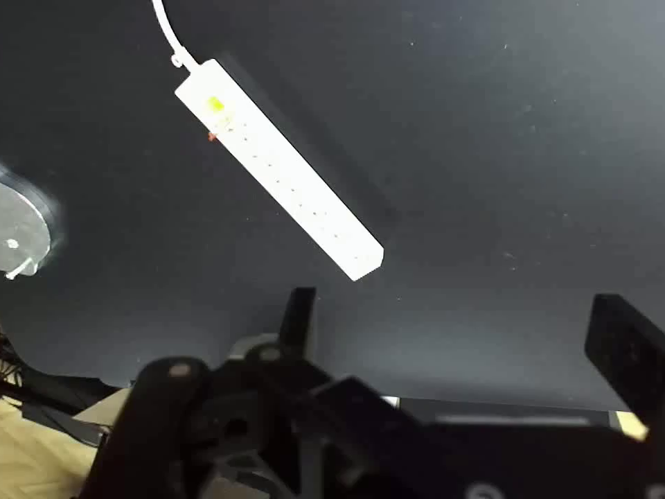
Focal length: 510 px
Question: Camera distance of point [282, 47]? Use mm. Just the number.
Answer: 578

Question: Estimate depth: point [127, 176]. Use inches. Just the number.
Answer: 28.0

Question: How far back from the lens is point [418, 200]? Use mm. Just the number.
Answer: 658

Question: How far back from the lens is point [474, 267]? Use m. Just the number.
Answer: 0.701

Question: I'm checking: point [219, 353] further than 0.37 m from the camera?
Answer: Yes

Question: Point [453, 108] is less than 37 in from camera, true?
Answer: Yes

